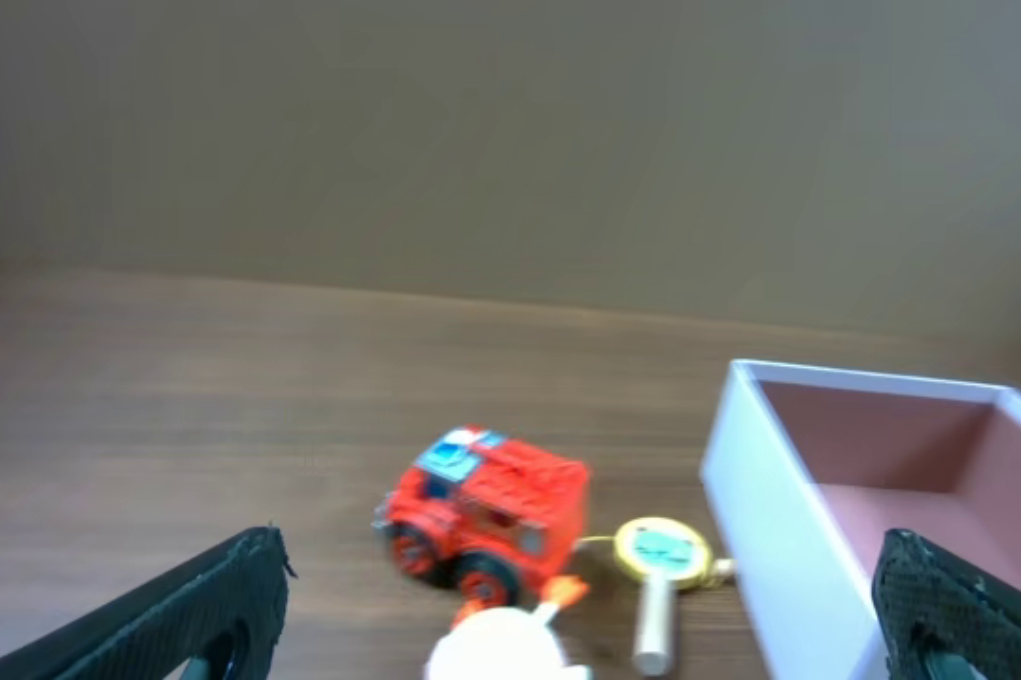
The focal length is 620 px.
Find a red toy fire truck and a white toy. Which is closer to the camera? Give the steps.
Red toy fire truck: at (479, 522), depth ~ 29.1 cm
White toy: at (500, 645), depth ~ 23.4 cm
Depths: 23.4 < 29.1
Closer to the camera: white toy
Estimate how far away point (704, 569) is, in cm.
33.7
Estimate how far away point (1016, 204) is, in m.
0.64
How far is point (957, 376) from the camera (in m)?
0.62
